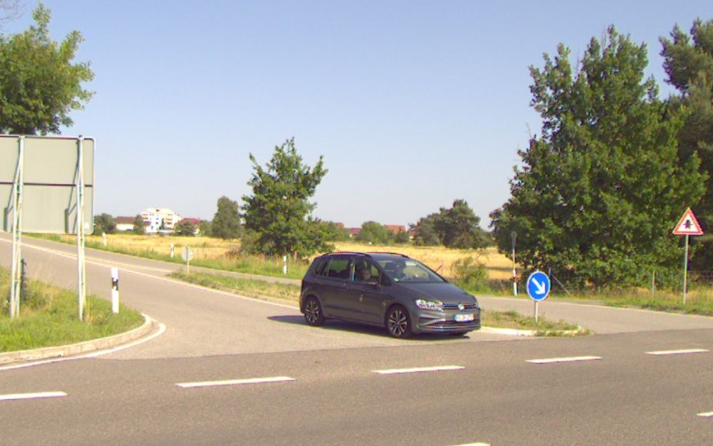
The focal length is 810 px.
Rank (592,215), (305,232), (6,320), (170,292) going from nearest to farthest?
(6,320), (170,292), (592,215), (305,232)

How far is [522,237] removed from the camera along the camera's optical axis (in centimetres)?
4047

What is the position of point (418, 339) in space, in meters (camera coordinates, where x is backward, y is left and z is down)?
(-14.70, -1.06, 1.99)

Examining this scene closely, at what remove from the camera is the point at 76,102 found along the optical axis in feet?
67.7

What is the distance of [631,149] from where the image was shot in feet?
118

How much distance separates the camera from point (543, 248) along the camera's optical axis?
3685cm

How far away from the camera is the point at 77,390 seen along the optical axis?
326 inches

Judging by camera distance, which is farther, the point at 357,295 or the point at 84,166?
the point at 357,295

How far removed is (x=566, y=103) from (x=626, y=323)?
829 inches

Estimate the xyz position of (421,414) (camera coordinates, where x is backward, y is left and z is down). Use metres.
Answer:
(-7.74, -0.59, 1.73)

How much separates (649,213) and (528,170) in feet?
17.0

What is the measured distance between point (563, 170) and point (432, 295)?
2186 cm

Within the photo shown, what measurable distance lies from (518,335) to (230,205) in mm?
34895

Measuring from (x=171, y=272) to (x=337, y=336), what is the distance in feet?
63.3

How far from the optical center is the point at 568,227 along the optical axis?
123ft

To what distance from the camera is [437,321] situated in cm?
1546

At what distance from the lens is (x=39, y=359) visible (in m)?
10.4

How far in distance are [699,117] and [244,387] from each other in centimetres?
4629

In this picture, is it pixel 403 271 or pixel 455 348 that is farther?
pixel 403 271

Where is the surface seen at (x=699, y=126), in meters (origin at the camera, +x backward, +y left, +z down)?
(-49.45, -19.06, -5.19)

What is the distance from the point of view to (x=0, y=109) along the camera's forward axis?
1732 centimetres

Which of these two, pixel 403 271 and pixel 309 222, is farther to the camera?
pixel 309 222

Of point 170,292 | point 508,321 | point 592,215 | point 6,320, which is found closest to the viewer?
point 6,320
